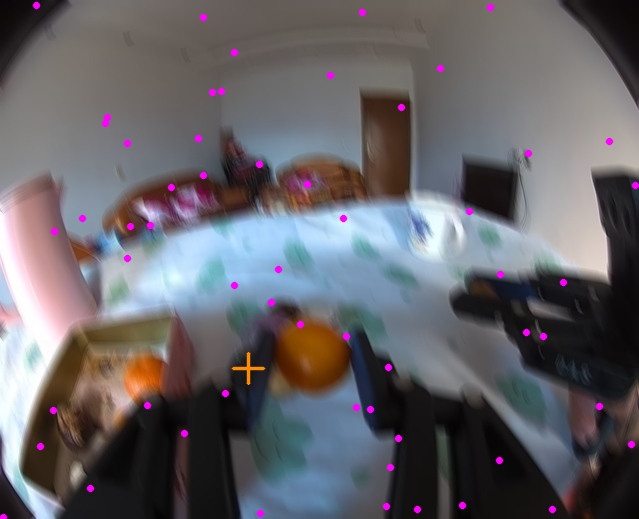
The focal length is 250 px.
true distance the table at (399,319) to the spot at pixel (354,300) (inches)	2.4
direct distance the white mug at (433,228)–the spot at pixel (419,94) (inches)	166.7
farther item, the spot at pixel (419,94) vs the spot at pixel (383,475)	spot at pixel (419,94)
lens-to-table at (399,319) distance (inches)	9.9
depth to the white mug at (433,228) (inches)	14.5
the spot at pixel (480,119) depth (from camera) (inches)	68.1
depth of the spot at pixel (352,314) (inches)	10.5
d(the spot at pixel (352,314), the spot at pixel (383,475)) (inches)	7.0
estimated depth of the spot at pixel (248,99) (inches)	140.8
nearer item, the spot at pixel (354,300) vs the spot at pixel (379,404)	spot at pixel (379,404)
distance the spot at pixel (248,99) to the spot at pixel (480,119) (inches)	151.2
